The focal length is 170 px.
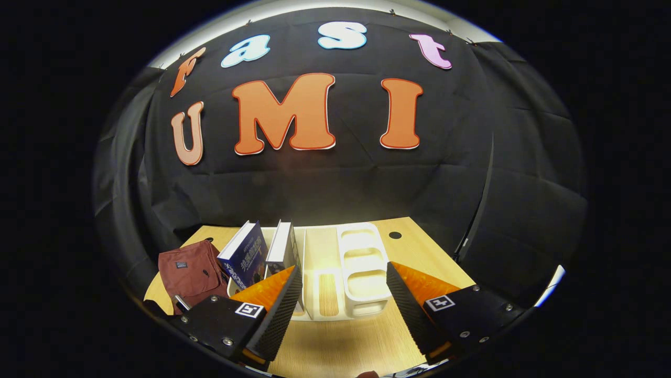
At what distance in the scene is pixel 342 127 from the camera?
0.54 metres

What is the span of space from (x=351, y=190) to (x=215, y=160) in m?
0.58

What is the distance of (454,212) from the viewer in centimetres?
75.6

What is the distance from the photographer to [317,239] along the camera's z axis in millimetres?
458

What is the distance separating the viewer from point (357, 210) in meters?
0.73

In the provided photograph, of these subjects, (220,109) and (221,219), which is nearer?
(220,109)

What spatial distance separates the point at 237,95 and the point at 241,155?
0.862 feet

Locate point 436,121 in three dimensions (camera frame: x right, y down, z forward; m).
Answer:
(0.407, -0.330, 0.533)

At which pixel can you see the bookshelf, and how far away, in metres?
(361,262), 0.335 metres

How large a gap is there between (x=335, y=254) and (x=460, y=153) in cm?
73.0

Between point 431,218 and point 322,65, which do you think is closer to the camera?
point 322,65

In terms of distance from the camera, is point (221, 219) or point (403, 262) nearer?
point (403, 262)

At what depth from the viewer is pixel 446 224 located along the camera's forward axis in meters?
0.79

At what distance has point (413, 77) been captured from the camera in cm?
44.2

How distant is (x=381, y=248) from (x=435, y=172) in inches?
20.05

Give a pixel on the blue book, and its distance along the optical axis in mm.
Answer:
(244, 257), 284 mm

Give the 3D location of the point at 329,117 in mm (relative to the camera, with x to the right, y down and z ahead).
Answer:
(-21, -287, 512)

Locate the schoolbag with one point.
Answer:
[191, 273]

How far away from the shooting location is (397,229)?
0.72 meters

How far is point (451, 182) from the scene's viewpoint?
2.180 feet
